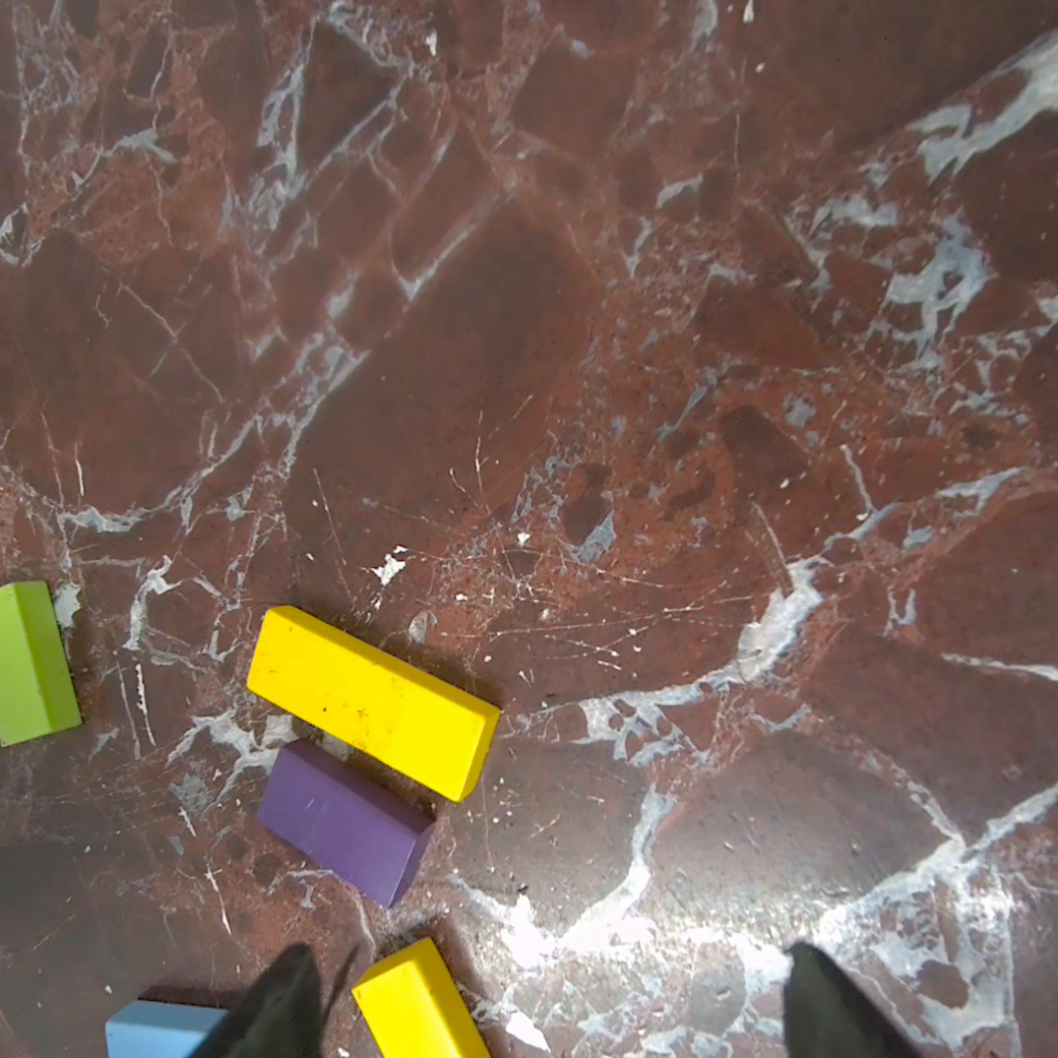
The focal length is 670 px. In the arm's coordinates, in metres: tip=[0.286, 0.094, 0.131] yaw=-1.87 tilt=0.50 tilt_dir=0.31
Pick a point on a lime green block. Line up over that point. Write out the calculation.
Lime green block: pixel (14, 621)
Going straight down, the gripper lands at: (671, 737)
Offset right in the picture ≈ -0.267 m
Offset up in the picture ≈ 0.027 m
Picture right, in the arm's axes = (cos(yaw), sin(yaw)) = (cos(-1.87), sin(-1.87)) = (-0.295, -0.956)
Picture up, in the arm's axes = (-sin(yaw), cos(yaw)) = (0.956, -0.295)
Move = offset right × picture right + offset up × picture up = -0.267 × (-0.295, -0.956) + 0.027 × (0.956, -0.295) = (0.105, 0.247) m
New position = tip + move = (0.286, 0.094) + (0.105, 0.247) = (0.391, 0.341) m
Distance to move = √(0.105² + 0.247²) = 0.268 m
Lined up to begin with (within 0.02 m)? 0.268 ≥ 0.02, so no
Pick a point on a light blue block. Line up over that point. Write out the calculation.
Light blue block: pixel (152, 1035)
Going straight down, the gripper lands at: (671, 737)
Offset right in the picture ≈ -0.202 m
Offset up in the picture ≈ -0.127 m
Picture right, in the arm's axes = (cos(yaw), sin(yaw)) = (cos(-1.87), sin(-1.87)) = (-0.295, -0.956)
Picture up, in the arm's axes = (-sin(yaw), cos(yaw)) = (0.956, -0.295)
Move = offset right × picture right + offset up × picture up = -0.202 × (-0.295, -0.956) + (-0.127) × (0.956, -0.295) = (-0.062, 0.231) m
New position = tip + move = (0.286, 0.094) + (-0.062, 0.231) = (0.224, 0.325) m
Distance to move = √((-0.062)² + 0.231²) = 0.239 m
Lined up to begin with (within 0.02 m)? 0.239 ≥ 0.02, so no
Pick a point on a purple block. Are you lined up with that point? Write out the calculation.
Purple block: pixel (329, 809)
Going straight down, the gripper lands at: (671, 737)
Offset right in the picture ≈ -0.118 m
Offset up in the picture ≈ -0.030 m
Picture right, in the arm's axes = (cos(yaw), sin(yaw)) = (cos(-1.87), sin(-1.87)) = (-0.295, -0.956)
Picture up, in the arm's axes = (-sin(yaw), cos(yaw)) = (0.956, -0.295)
Move = offset right × picture right + offset up × picture up = -0.118 × (-0.295, -0.956) + (-0.030) × (0.956, -0.295) = (0.006, 0.122) m
New position = tip + move = (0.286, 0.094) + (0.006, 0.122) = (0.292, 0.216) m
Distance to move = √(0.006² + 0.122²) = 0.122 m
Lined up (within 0.02 m)? 0.122 ≥ 0.02, so no
